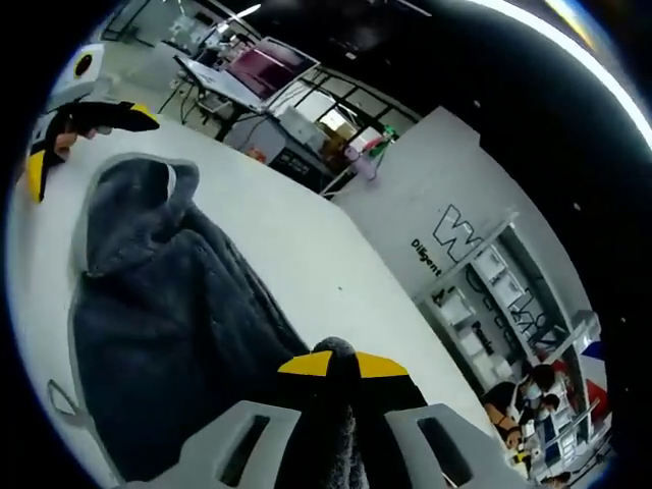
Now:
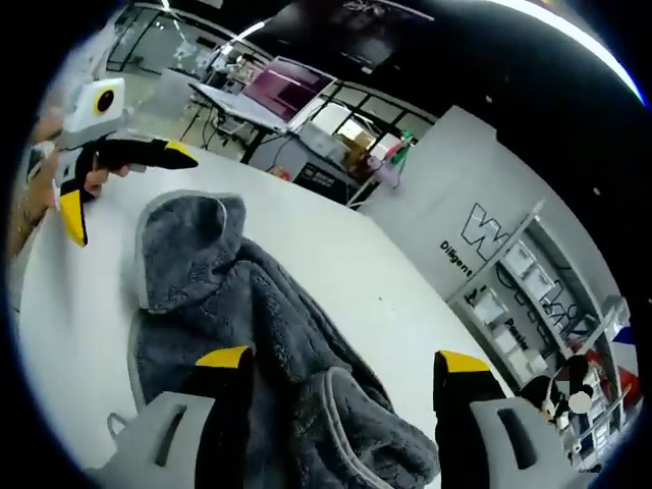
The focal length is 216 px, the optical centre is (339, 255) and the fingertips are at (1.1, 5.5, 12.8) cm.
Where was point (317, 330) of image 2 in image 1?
[261, 312]
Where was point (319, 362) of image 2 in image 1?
[259, 345]
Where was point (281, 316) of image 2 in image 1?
[220, 291]
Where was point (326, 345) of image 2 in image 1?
[270, 330]
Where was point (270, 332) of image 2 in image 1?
[208, 307]
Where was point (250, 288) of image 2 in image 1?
[189, 258]
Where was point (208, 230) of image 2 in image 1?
[154, 195]
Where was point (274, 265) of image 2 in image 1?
[222, 239]
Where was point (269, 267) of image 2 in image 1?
[215, 240]
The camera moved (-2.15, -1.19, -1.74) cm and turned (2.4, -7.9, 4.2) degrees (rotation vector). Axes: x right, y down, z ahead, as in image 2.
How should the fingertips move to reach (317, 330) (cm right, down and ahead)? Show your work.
In image 1: (261, 312)
Lens distortion: too large to triangulate
Estimated depth ≈ 22.5 cm
Right of the camera ≈ -2.4 cm
Down from the camera ≈ 8.2 cm
Offset = (right, down, depth) - fingertips = (-2.4, 8.2, 22.5) - (1.1, 5.5, 12.8) = (-3.5, 2.7, 9.7) cm
Between the fingers? no
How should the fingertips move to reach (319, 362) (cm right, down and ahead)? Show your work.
In image 1: (259, 345)
Lens distortion: too large to triangulate
Estimated depth ≈ 18.3 cm
Right of the camera ≈ -1.8 cm
Down from the camera ≈ 10.0 cm
Offset = (right, down, depth) - fingertips = (-1.8, 10.0, 18.3) - (1.1, 5.5, 12.8) = (-2.9, 4.5, 5.5) cm
Between the fingers? no
